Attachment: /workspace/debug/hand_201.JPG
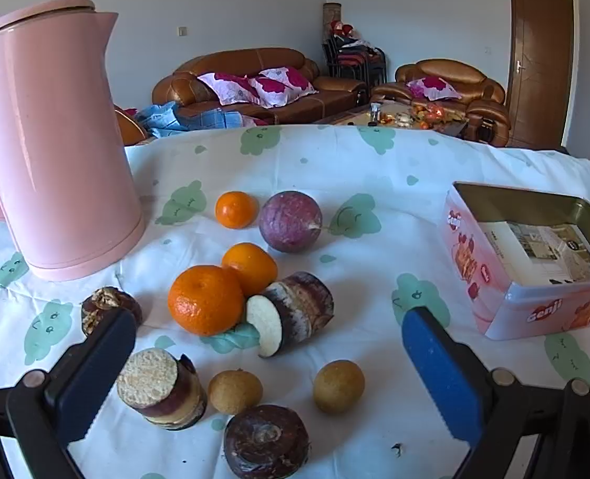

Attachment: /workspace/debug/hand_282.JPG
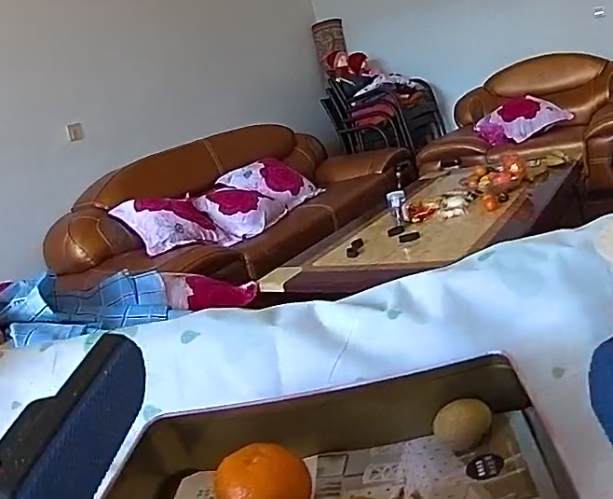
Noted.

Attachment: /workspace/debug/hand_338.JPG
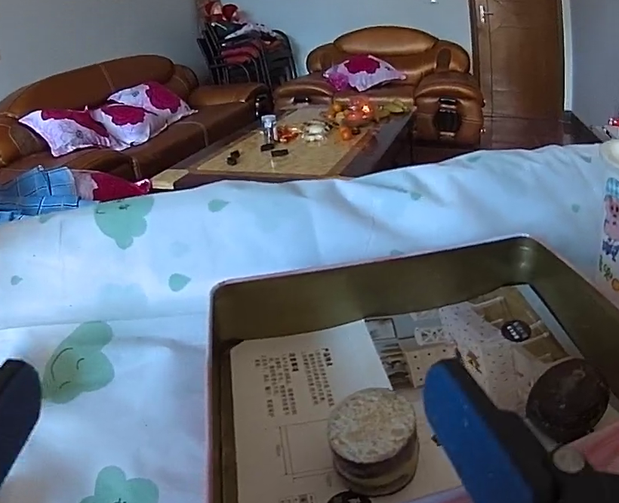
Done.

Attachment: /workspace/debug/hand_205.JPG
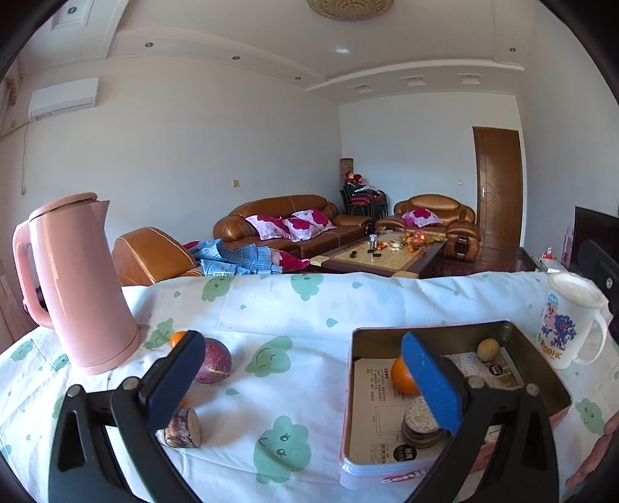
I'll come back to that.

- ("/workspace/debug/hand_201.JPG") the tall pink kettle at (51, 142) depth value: 0.19 metres.
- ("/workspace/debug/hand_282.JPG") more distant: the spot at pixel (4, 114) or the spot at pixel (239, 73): The spot at pixel (239, 73).
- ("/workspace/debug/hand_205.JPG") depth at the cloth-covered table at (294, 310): 0.30 metres.
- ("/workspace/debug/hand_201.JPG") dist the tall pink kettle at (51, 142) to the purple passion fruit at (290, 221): 0.20 metres.
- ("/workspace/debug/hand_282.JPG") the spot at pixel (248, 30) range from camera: 3.97 metres.
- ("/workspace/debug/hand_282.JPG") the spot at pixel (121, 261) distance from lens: 2.42 metres.
